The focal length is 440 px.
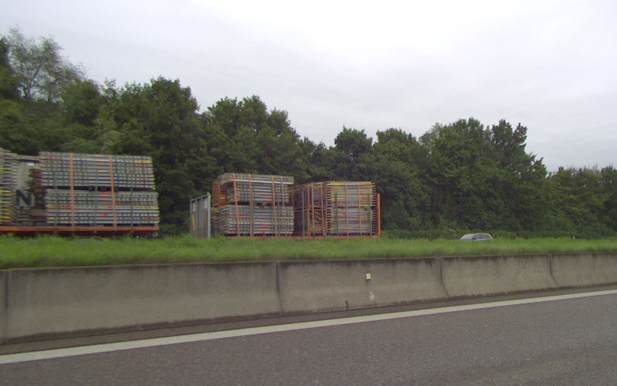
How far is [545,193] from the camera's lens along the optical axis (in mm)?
56474

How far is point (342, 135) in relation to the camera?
166 ft

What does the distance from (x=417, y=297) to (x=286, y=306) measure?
2665 mm

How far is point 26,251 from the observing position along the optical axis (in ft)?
20.5

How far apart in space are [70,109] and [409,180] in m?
32.2

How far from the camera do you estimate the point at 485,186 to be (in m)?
52.6

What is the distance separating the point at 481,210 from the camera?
52526 mm

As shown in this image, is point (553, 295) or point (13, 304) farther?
point (553, 295)

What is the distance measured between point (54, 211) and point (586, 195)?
73083 millimetres

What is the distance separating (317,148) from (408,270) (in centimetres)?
3531

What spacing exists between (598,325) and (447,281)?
2.78 metres

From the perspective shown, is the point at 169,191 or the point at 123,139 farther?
the point at 123,139

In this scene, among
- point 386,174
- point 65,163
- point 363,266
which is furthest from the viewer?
point 386,174

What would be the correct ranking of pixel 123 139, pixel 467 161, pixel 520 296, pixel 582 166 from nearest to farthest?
pixel 520 296 < pixel 123 139 < pixel 467 161 < pixel 582 166

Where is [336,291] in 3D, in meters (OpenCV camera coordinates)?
(0.47, 1.59, 7.38)

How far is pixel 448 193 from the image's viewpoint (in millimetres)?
54094

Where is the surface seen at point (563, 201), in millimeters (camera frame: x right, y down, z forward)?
(38108, 1218, 65053)

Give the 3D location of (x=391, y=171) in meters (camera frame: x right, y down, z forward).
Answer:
(8.97, -2.21, 47.58)

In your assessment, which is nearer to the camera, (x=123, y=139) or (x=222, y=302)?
(x=222, y=302)

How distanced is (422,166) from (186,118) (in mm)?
29646

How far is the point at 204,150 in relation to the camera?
39551 millimetres

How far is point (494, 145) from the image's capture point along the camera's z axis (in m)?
62.0

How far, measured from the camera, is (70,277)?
5.65m
